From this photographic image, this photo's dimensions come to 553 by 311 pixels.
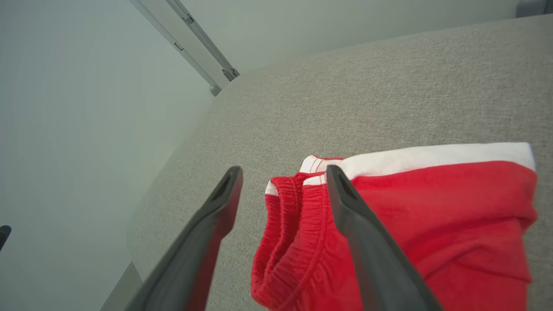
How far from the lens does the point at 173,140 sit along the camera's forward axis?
687 mm

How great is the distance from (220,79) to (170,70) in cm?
16.3

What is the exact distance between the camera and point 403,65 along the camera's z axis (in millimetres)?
224

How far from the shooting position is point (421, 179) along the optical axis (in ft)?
0.481

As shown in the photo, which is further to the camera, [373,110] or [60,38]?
[60,38]

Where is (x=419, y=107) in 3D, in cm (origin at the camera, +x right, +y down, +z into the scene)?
(12.4, -4.1, 18.2)

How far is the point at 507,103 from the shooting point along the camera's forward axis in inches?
5.70

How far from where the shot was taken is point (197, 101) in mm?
718

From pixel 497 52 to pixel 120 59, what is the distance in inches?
30.16

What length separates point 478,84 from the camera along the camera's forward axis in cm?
16.3

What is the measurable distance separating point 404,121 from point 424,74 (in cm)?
5.7

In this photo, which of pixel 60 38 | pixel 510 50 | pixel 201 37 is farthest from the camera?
pixel 201 37

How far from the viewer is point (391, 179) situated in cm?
16.1

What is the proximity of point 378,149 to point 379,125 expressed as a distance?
27 mm

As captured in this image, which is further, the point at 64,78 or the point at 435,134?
the point at 64,78

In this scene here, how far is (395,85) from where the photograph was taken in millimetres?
214

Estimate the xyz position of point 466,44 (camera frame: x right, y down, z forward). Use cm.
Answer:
(17.6, -10.2, 18.8)
